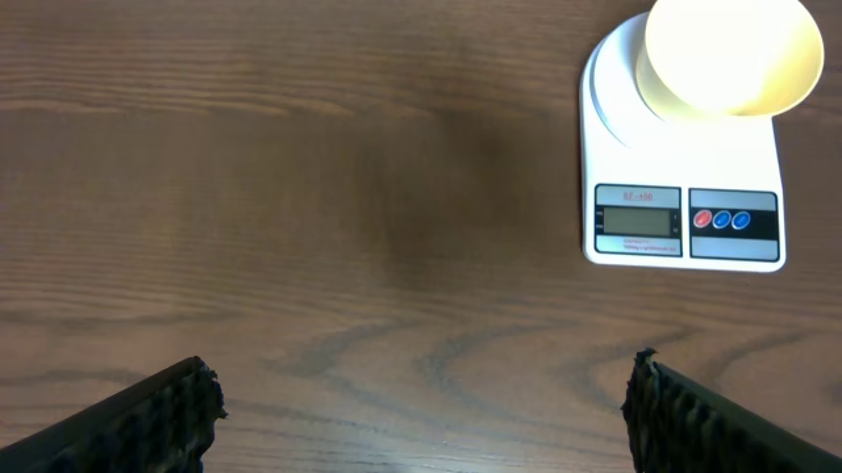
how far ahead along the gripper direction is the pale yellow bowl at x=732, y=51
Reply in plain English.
The axial distance from the jaws to the pale yellow bowl at x=732, y=51 is 29 cm.

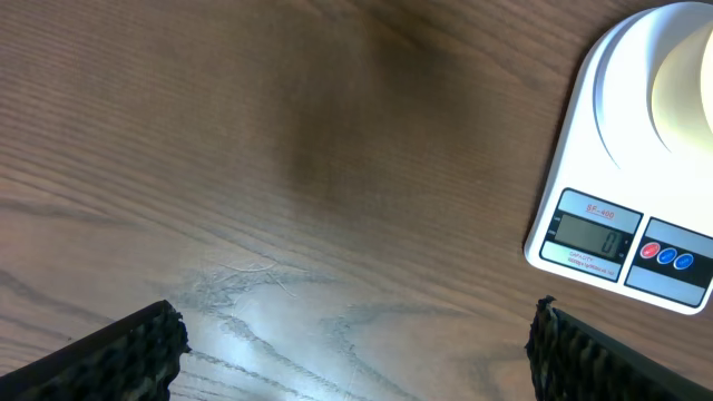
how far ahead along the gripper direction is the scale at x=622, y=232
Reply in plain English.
The axial distance from the jaws to the scale at x=622, y=232 is 16 cm.

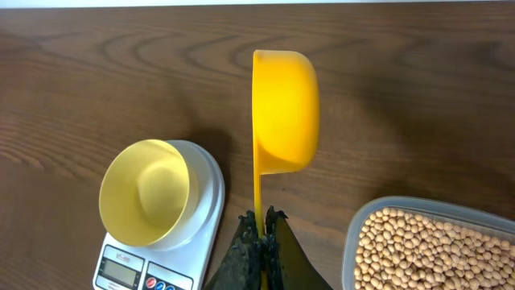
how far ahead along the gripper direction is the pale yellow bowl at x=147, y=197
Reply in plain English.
The axial distance from the jaws to the pale yellow bowl at x=147, y=197 is 21 cm.

